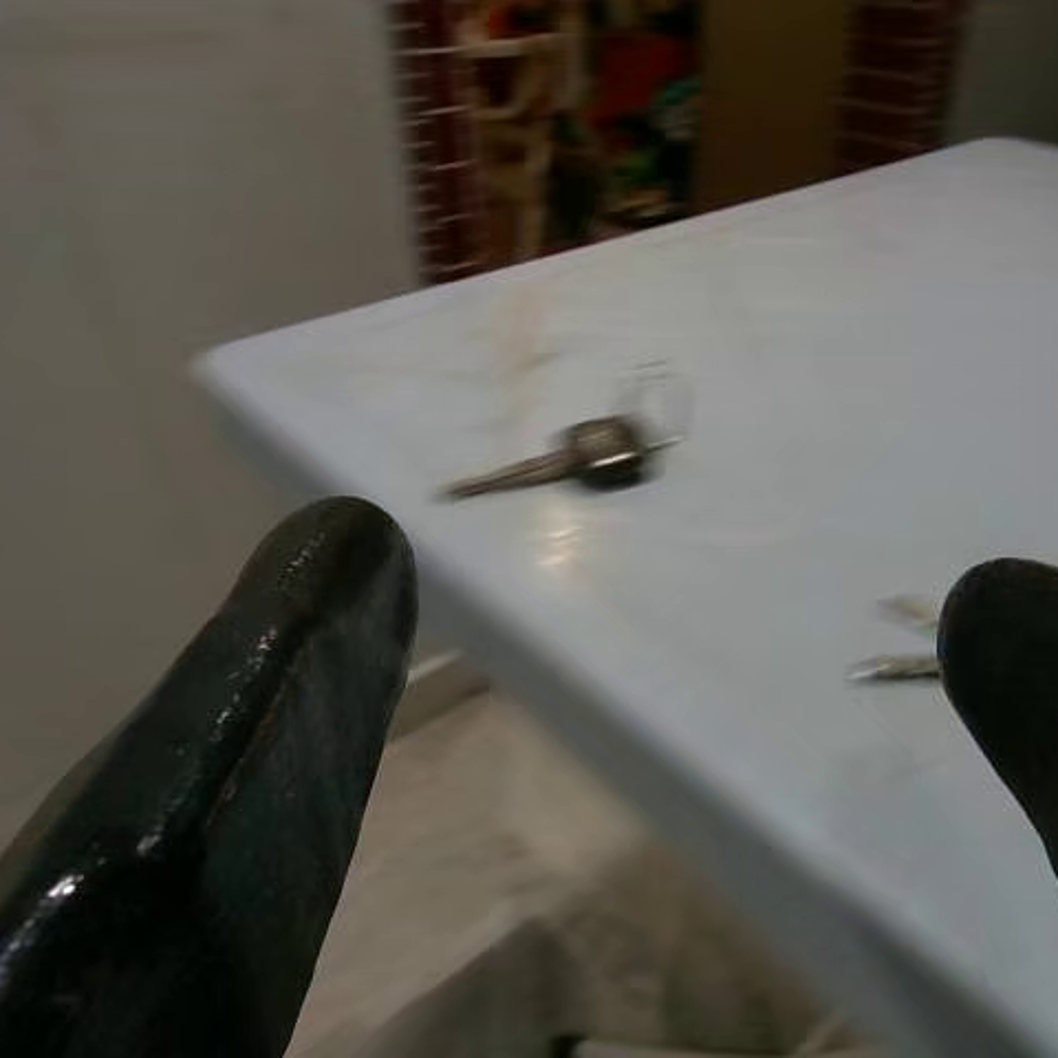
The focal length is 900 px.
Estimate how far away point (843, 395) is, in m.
0.390
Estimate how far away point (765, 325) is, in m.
0.458
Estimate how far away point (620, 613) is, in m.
0.269
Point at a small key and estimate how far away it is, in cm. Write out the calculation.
Pixel: (602, 452)
Endpoints: (455, 481), (650, 445)
Apparent span = √((650 − 455)² + (481 − 445)²) = 198 px
Physical span ≈ 7.3 cm
Depth = focal length × physical span / apparent span = 900 × 7.3 / 198 = 33.2 cm
